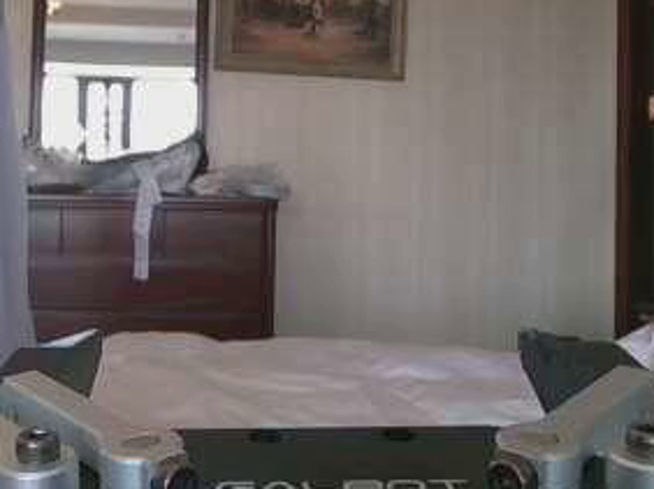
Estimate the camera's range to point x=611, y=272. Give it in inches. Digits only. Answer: 164.6
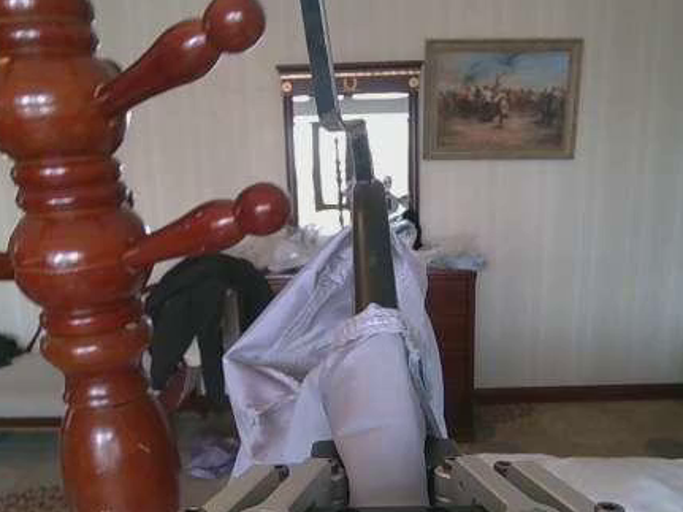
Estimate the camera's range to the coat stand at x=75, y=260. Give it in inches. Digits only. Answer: 15.1
